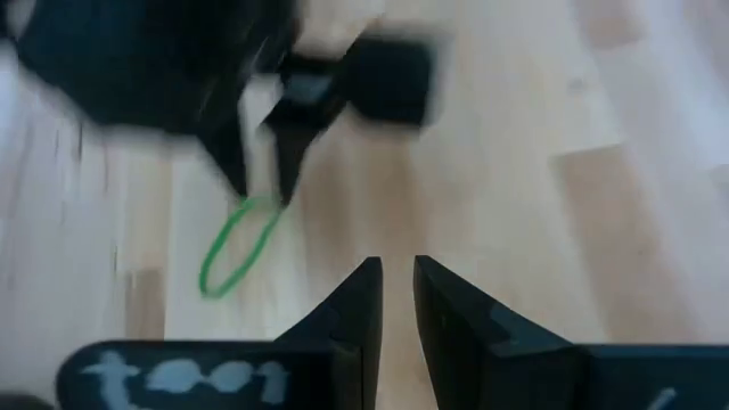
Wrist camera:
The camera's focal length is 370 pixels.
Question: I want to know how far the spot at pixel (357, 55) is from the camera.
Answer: 14.4 cm.

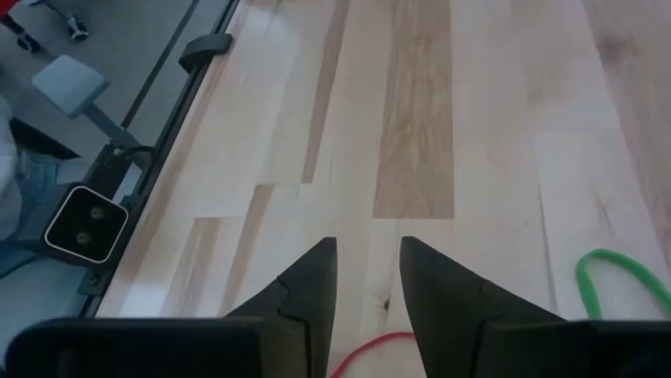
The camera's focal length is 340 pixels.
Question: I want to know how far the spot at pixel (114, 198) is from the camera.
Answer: 25.3 cm.

